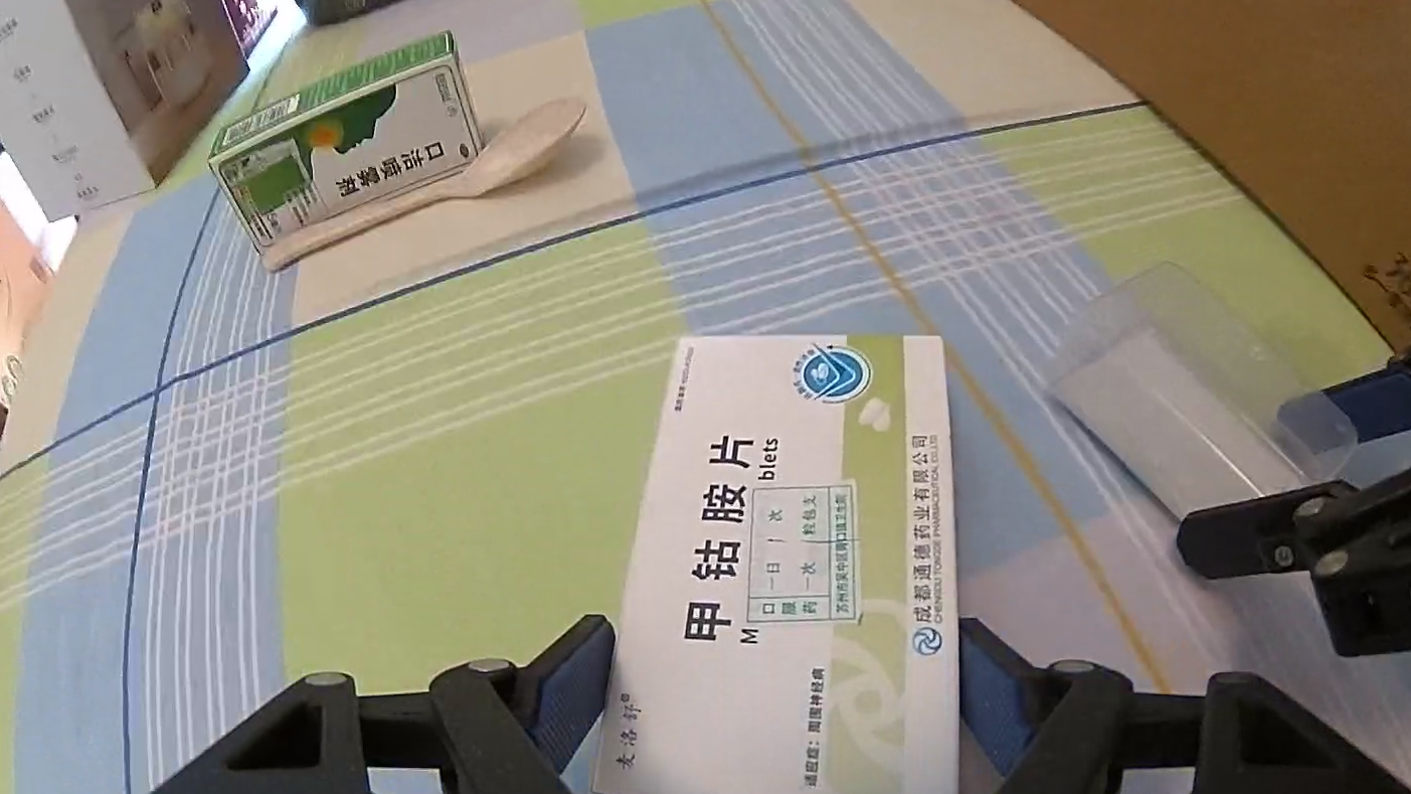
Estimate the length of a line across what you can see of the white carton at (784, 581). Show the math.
True size ≈ 6.6 cm
Endpoints: (627, 579), (955, 584)
Size in the image = √((955 − 627)² + (584 − 579)²) = 328 px
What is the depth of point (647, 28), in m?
0.354
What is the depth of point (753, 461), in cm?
16.5
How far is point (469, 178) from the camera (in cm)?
27.9
